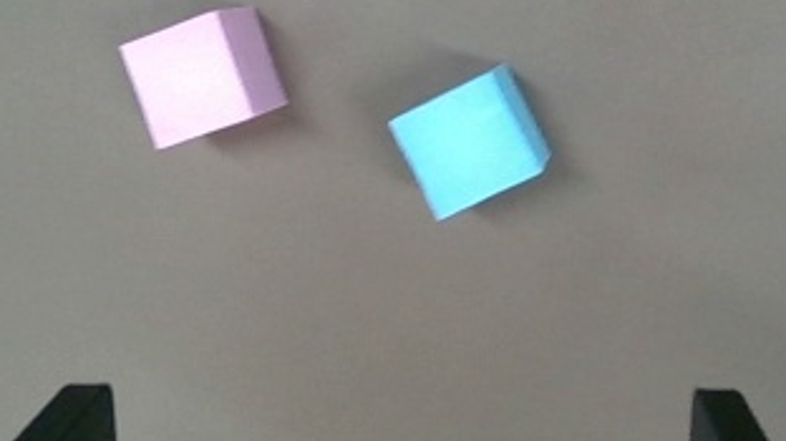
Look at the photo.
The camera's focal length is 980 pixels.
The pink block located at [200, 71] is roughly 0.076 m across.
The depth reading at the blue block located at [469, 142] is 0.517 m.
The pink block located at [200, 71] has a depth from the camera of 0.537 m.
